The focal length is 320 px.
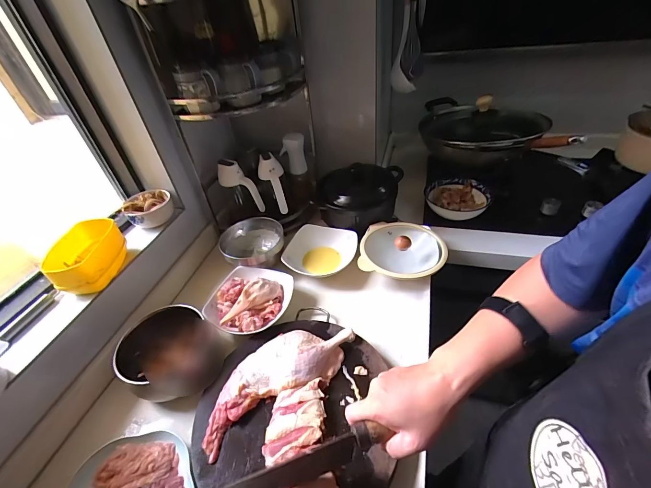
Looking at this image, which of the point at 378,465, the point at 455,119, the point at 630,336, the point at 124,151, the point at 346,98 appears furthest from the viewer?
the point at 346,98

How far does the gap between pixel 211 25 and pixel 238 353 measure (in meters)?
0.648

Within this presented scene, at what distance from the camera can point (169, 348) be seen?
613 millimetres

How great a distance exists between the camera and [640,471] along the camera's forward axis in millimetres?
133

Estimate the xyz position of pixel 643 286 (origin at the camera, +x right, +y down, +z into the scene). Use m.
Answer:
(0.221, 0.030, 0.222)

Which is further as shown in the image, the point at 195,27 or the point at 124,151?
the point at 124,151

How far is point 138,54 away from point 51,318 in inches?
19.78

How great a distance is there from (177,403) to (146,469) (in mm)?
108

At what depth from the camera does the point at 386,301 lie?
2.350 ft

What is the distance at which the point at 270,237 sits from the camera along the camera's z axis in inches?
33.50

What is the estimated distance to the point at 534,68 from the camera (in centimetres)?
95.0

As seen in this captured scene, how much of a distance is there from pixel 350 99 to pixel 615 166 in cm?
84.9

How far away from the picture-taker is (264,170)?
2.674ft

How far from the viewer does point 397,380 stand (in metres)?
0.372

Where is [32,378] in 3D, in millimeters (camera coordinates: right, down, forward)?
(-578, 265, 629)

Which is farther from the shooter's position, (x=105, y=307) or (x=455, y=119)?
(x=455, y=119)

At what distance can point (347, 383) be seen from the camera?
532 mm

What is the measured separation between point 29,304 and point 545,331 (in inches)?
31.52

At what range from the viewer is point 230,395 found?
0.510 meters

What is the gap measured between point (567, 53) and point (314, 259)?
37.93 inches

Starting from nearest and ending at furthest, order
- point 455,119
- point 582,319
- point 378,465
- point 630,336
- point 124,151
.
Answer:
point 630,336, point 582,319, point 378,465, point 124,151, point 455,119

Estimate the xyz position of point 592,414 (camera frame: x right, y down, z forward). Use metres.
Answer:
(0.152, 0.097, 0.181)

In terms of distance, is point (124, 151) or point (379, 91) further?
point (379, 91)
